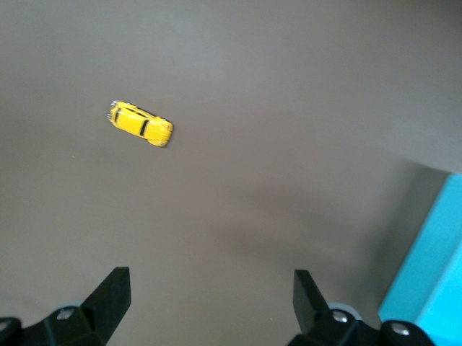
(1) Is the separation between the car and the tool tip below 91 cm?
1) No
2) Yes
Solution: 2
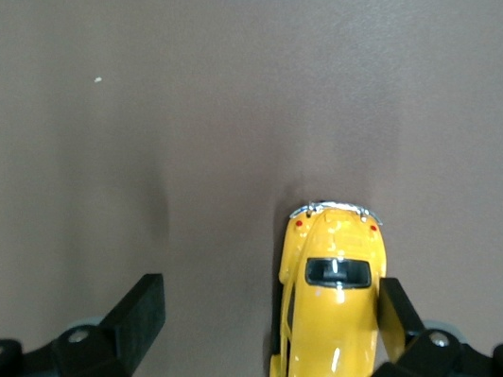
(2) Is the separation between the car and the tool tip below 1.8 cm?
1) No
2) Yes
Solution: 1
